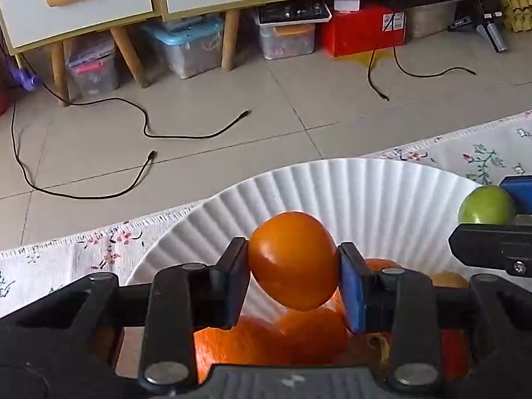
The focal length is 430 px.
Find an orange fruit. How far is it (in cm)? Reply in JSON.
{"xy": [294, 262], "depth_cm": 13.4}
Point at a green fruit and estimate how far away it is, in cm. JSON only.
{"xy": [490, 206], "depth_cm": 15.5}
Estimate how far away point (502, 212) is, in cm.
15.3
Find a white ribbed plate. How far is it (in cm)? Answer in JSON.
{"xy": [395, 208], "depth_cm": 20.7}
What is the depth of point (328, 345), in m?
0.152
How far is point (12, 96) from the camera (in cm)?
99.5
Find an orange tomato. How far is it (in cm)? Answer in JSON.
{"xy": [249, 341], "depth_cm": 13.1}
